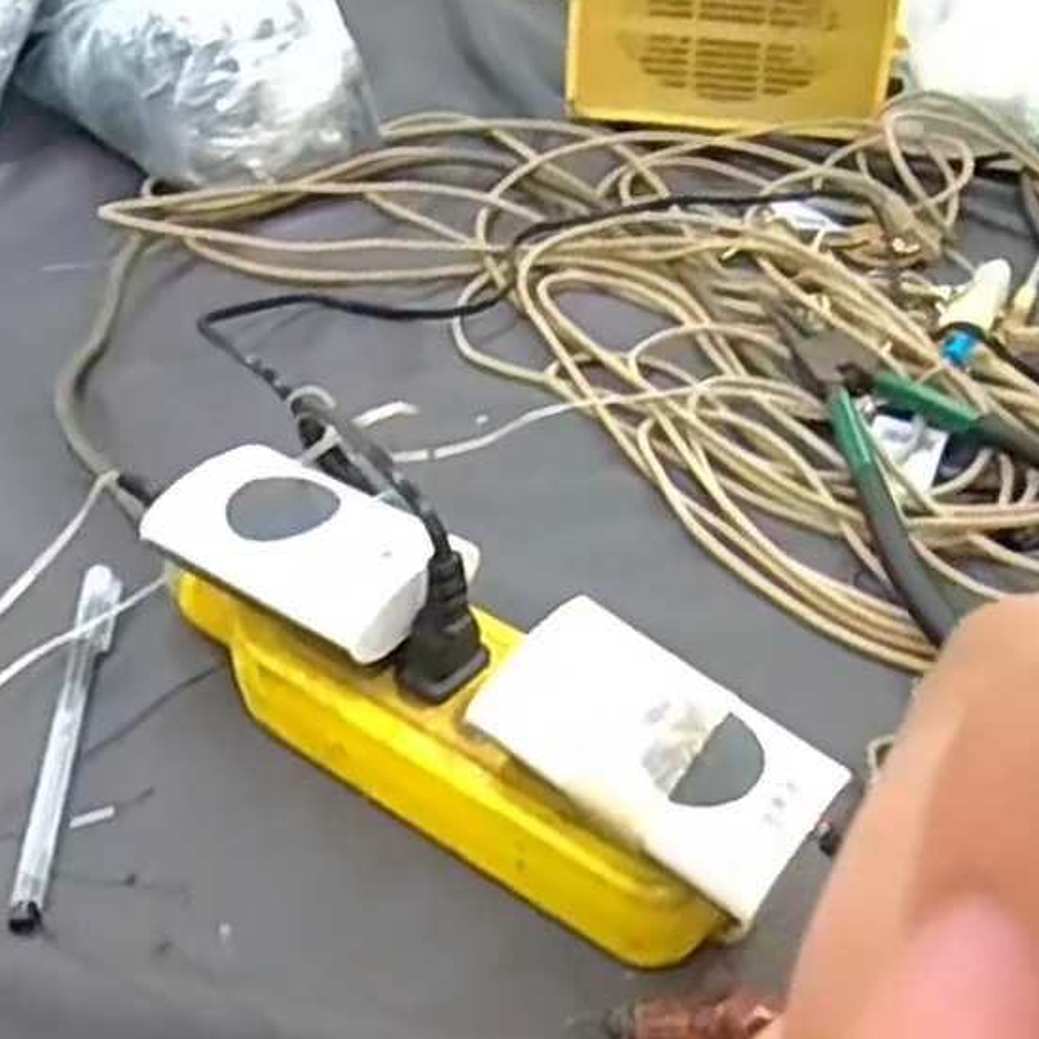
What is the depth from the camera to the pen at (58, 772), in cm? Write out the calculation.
Opposite edges: (107, 567), (21, 933)
Actual span across the line of sight ≈ 11.4 cm
Span in the image = √((107 − 21)² + (933 − 567)²) = 376 px
Focal length ≈ 1390 px
Distance = focal length × actual span / span in the image = 1390 × 11.4 / 376 = 42.1 cm
